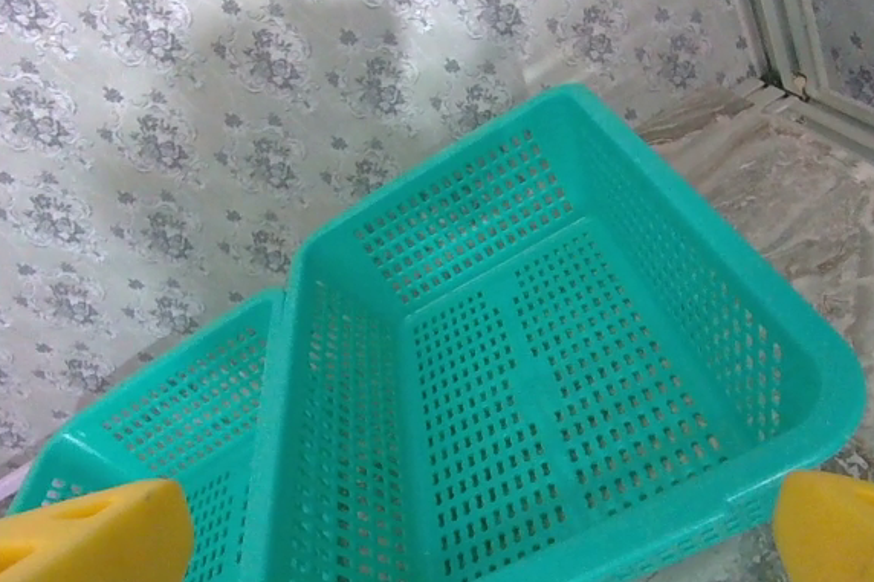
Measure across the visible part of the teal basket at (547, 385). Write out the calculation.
Real size ≈ 26.7 cm
Edge pixels: (242, 560), (749, 246)
Size in pixels = √((749 − 242)² + (560 − 246)²) = 596 px
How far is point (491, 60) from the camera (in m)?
0.50
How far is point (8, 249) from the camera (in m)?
0.50
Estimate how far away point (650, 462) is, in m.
0.32
